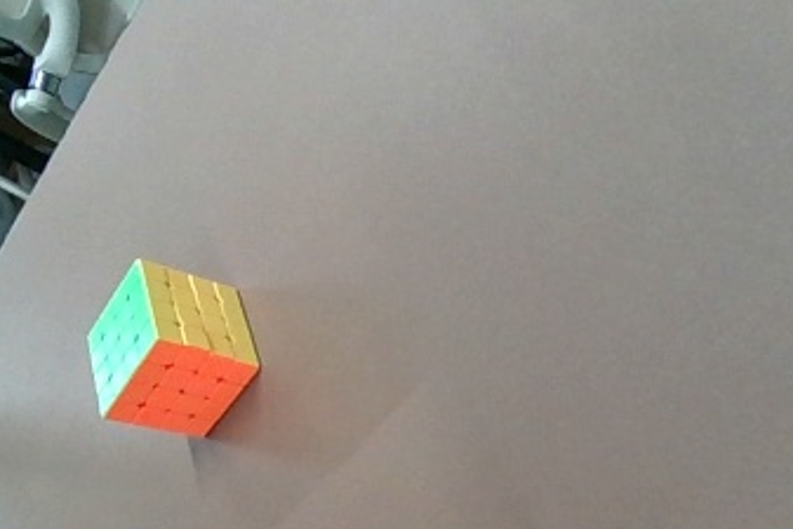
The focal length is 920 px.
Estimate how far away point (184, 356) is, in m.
0.44
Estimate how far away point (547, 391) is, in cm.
32.7
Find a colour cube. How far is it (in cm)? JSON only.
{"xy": [172, 356], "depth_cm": 44.2}
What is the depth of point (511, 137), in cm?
36.8
